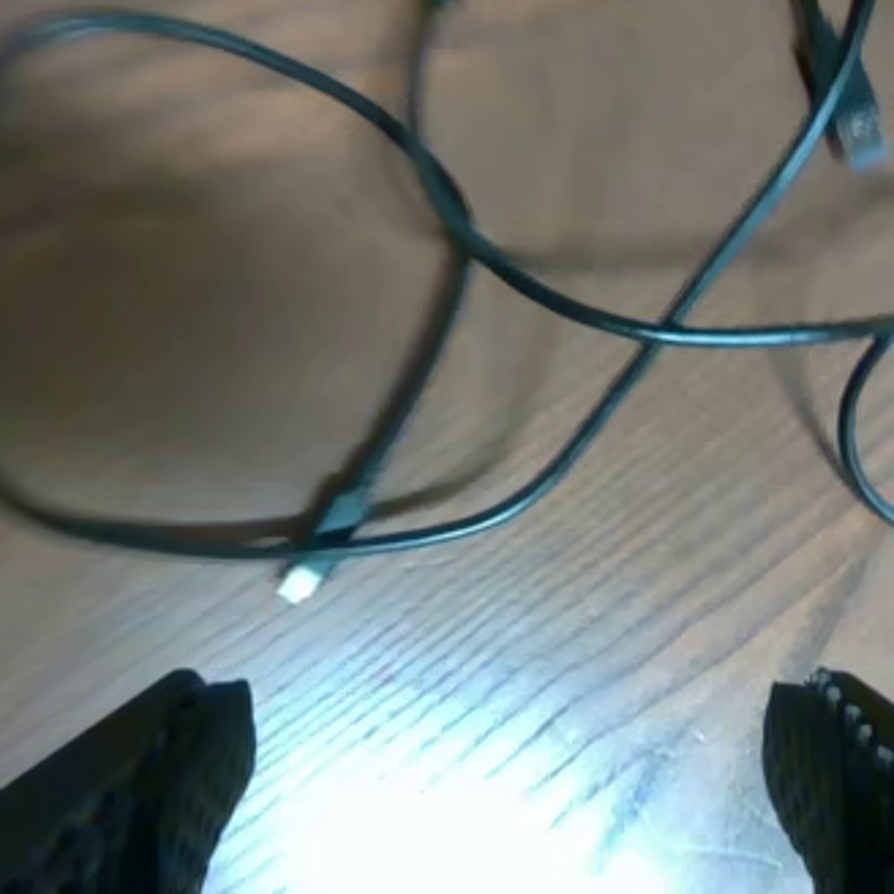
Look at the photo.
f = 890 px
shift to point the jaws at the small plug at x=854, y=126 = Right: 10.8 centimeters, up: 3.0 centimeters.
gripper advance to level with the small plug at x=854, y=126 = 21.9 centimeters.
